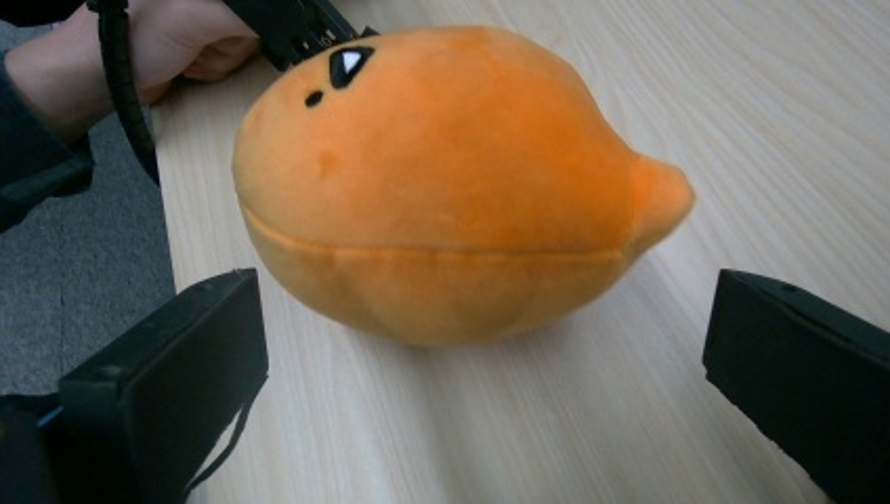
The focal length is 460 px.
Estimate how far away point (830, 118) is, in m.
0.250
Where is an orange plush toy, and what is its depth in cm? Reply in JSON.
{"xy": [456, 204], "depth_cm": 12.4}
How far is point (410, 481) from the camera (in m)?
0.187
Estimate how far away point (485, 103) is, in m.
0.121
